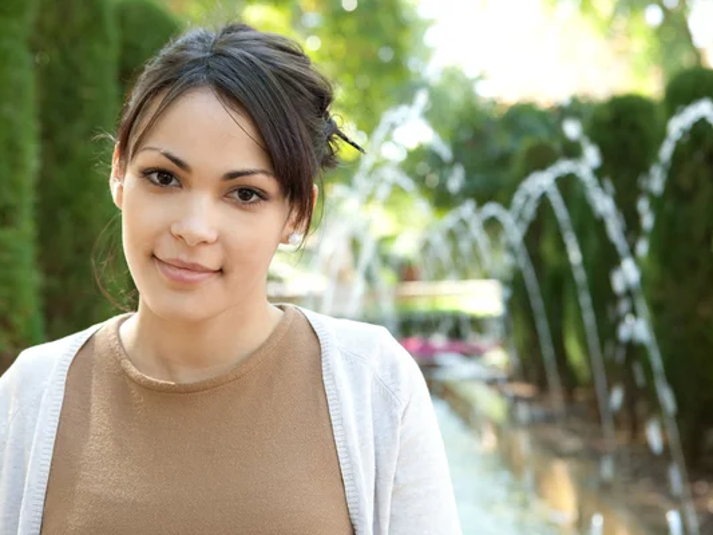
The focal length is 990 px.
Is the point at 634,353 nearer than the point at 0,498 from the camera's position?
No

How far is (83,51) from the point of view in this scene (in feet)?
17.3

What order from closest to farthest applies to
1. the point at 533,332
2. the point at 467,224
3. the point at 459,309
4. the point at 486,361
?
the point at 533,332, the point at 486,361, the point at 459,309, the point at 467,224

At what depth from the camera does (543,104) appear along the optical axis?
1932cm

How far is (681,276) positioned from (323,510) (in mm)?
5275

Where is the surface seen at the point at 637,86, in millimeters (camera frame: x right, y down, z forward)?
(6424, -4145, 22578)

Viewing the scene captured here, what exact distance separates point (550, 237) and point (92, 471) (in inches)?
328

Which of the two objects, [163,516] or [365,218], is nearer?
[163,516]

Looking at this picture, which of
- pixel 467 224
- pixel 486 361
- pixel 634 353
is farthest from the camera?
pixel 467 224

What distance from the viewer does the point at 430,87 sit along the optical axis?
17.4 m

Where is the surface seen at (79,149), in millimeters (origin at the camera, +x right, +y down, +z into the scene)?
(-1449, -620, 5191)

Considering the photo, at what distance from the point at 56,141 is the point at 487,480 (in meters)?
3.51

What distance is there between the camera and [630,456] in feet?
21.8

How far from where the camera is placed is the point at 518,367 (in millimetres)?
10784

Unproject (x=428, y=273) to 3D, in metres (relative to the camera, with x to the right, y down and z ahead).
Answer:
(1.90, 0.16, 25.97)

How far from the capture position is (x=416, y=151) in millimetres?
19008

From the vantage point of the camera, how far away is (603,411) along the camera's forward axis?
7.70 m

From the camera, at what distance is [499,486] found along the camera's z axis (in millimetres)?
6435

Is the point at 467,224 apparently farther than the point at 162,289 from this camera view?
Yes

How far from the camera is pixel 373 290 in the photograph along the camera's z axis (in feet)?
62.6

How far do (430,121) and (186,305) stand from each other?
16.5 meters

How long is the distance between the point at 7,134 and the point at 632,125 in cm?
533

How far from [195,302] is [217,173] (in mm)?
175
